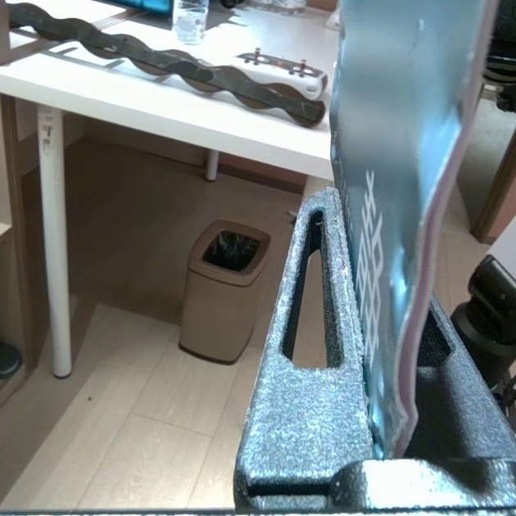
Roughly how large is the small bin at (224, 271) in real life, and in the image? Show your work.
Physical span ≈ 34.6 cm
Opposite edges: (209, 357), (234, 222)
Apparent span = √((234 − 209)² + (357 − 222)²) = 137 px
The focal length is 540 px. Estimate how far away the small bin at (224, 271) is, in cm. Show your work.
Depth = focal length × physical span / apparent span = 540 × 34.6 / 137 = 136.4 cm
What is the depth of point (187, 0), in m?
0.939
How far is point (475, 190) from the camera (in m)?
2.464
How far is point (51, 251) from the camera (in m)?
1.012
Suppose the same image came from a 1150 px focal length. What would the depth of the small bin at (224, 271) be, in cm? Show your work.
Depth = focal length × physical span / apparent span = 1150 × 34.6 / 137 = 290.4 cm
